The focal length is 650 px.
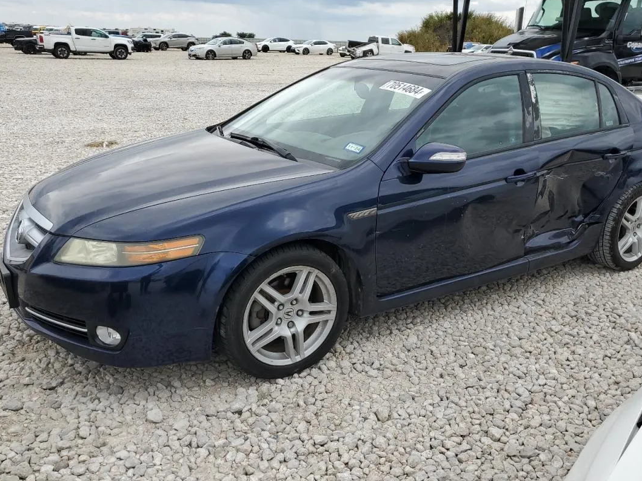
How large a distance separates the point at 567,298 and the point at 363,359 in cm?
163

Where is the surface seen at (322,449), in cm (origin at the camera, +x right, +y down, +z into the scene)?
(1, 90, 283)

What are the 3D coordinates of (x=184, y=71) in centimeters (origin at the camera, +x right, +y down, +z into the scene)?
(-532, -663, 2557)

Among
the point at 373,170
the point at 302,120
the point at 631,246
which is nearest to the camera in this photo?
the point at 373,170

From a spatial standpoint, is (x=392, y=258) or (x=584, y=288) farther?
(x=584, y=288)

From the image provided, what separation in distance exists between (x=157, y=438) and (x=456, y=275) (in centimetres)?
183

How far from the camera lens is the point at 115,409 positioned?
308cm

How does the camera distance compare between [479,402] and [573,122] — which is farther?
[573,122]

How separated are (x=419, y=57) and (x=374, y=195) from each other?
1.47 meters

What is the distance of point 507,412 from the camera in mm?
3097

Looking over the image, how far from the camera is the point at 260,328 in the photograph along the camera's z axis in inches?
124

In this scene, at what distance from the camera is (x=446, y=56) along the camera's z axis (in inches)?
167

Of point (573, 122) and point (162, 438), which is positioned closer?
point (162, 438)

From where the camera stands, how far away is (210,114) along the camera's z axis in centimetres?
1295

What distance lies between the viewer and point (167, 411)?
308 cm

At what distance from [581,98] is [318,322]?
7.90 feet

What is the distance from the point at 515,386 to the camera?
331 centimetres

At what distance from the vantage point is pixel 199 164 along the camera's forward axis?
3.50m

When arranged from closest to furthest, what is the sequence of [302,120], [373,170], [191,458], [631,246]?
[191,458] < [373,170] < [302,120] < [631,246]

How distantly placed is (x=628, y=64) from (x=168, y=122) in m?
8.01

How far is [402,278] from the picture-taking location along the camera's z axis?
350 cm

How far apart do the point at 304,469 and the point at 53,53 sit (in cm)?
3338

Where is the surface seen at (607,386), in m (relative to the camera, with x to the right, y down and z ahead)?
(1.48, 0.76, 3.33)
